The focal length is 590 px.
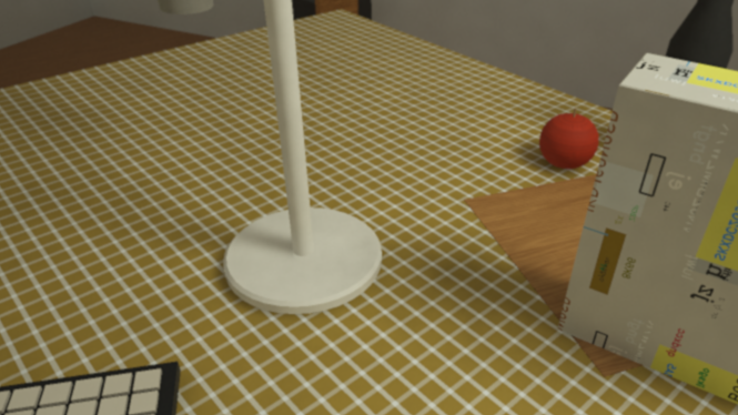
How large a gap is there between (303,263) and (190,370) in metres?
0.127

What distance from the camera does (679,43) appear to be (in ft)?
1.903

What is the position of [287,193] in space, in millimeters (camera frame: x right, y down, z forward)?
(-65, -11, 484)

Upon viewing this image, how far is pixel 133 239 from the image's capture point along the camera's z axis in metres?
0.564

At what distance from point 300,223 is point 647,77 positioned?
0.283 m

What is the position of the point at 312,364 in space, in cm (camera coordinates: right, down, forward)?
(-4.2, 11.6, 43.4)

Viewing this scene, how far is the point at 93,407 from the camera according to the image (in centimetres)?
38.7

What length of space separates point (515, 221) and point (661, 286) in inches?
8.01

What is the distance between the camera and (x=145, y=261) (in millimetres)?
537

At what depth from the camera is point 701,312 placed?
377 millimetres

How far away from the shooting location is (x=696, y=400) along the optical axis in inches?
15.70

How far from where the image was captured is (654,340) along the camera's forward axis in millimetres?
408

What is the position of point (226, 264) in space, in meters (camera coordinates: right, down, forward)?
(-0.120, 0.049, 0.509)

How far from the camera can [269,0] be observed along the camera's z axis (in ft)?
1.305

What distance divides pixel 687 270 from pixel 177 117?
62.5 cm

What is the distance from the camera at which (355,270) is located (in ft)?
1.641
